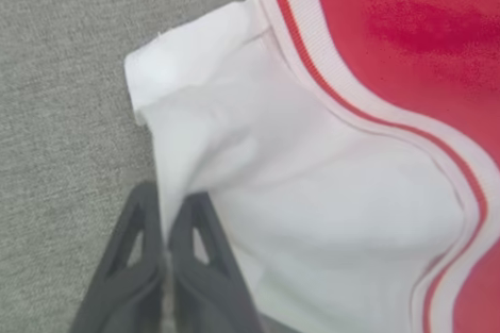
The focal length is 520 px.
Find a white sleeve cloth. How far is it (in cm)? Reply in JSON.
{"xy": [334, 199], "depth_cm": 14.5}
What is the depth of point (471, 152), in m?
0.158
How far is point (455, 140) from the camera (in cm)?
16.2
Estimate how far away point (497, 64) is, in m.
0.181
